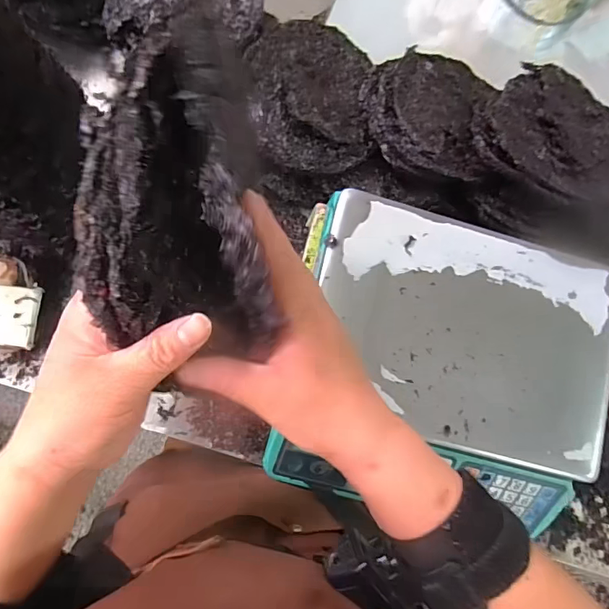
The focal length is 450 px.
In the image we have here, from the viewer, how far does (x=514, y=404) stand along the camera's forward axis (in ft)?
1.535

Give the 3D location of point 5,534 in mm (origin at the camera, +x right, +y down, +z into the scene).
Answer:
(-137, 106, 191)

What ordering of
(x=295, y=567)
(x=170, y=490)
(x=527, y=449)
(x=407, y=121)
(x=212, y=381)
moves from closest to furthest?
(x=212, y=381) < (x=295, y=567) < (x=170, y=490) < (x=527, y=449) < (x=407, y=121)

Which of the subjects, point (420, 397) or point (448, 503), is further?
point (420, 397)

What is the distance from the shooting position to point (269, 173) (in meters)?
0.647

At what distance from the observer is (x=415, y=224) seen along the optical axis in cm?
48.3

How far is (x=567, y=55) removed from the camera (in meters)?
0.814

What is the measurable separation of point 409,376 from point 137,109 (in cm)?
35.7

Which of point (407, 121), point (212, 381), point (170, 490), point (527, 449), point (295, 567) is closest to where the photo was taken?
point (212, 381)

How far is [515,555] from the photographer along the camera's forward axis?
25.0 centimetres

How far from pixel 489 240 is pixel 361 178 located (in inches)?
8.63

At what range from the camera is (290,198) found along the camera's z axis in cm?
66.1

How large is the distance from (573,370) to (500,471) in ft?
0.441

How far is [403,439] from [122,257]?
0.582 feet

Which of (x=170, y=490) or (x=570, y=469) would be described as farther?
(x=570, y=469)

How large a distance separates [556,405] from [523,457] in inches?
2.62

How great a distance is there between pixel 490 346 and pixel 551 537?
391 mm

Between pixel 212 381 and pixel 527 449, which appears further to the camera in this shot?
pixel 527 449

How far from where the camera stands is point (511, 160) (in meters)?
0.603

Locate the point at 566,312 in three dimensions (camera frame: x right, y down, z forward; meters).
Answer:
(0.284, 0.010, 0.503)

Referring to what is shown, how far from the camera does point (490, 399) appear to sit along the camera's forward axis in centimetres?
46.5

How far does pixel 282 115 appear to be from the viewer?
0.597 meters

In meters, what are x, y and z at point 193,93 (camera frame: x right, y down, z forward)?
(-0.043, -0.081, 0.174)
